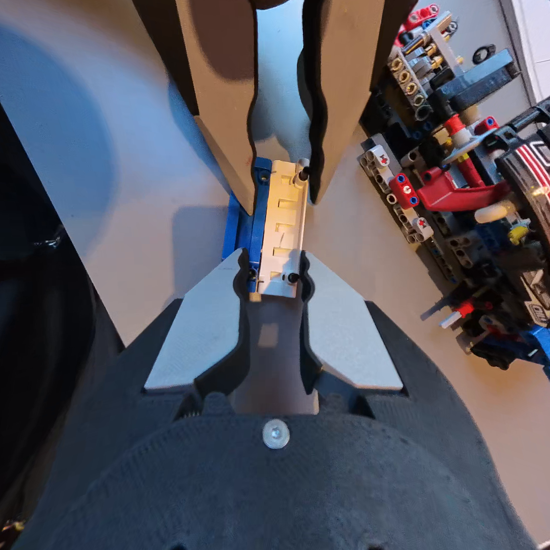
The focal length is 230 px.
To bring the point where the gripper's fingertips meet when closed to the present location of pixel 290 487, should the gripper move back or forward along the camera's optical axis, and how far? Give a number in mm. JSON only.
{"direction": "back", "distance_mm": 110}

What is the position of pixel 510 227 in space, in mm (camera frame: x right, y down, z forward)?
(123, -25, 120)

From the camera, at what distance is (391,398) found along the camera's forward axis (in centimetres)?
6.1

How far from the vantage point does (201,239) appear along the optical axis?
0.152 metres

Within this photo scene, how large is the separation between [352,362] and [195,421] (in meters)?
0.045

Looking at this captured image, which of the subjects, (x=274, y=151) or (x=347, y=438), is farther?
(x=274, y=151)

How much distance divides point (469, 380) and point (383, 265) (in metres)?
0.108

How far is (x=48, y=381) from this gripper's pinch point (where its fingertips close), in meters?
0.173

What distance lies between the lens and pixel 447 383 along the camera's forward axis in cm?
6.4

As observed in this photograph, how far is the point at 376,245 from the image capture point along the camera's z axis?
0.549ft

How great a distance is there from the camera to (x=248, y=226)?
152 millimetres

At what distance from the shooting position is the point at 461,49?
0.181 metres

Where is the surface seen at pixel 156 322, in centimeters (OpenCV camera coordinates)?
(-4.3, 1.7, 8.3)

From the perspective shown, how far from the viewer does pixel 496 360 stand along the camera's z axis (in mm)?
148

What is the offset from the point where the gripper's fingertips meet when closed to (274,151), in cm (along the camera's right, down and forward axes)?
(0.0, -7.2, 0.8)

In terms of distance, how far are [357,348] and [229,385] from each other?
0.042 metres

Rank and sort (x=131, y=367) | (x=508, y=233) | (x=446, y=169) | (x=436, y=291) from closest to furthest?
(x=131, y=367)
(x=508, y=233)
(x=446, y=169)
(x=436, y=291)

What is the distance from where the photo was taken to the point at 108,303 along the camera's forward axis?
0.471 ft

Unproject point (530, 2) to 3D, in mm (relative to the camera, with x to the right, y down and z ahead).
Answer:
(202, -215, 182)

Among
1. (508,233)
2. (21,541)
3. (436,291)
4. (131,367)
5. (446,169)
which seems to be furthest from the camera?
(436,291)

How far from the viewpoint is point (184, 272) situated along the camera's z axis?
0.150m

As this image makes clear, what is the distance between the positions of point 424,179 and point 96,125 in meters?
0.212

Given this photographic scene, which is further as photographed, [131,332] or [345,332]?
[131,332]

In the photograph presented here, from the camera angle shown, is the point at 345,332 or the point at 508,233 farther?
the point at 508,233

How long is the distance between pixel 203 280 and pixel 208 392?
0.054 metres

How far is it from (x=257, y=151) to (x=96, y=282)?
0.134 meters

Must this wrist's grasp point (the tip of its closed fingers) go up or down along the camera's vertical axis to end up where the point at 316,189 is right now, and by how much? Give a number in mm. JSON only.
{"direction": "up", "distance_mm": 37}
